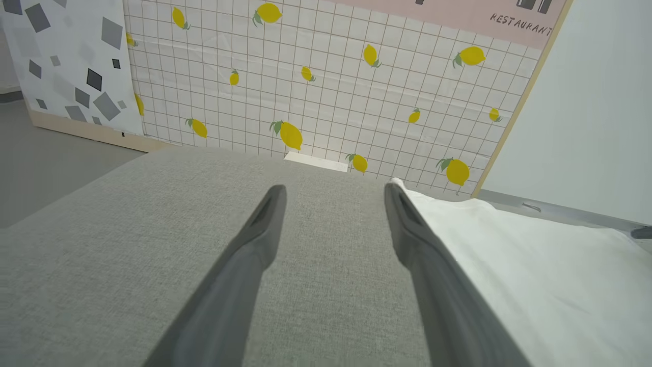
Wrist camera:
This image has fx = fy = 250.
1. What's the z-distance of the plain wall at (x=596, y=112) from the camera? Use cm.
I'd say 86.9 cm.
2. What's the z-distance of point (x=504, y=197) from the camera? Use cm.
I'd say 106.0 cm.
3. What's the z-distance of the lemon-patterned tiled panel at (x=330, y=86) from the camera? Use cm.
I'd say 77.6 cm.
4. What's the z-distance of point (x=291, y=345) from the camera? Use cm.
I'd say 14.7 cm.
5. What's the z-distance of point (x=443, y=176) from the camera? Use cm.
I'd say 86.0 cm.
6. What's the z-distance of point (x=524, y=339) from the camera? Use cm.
I'd say 16.5 cm.
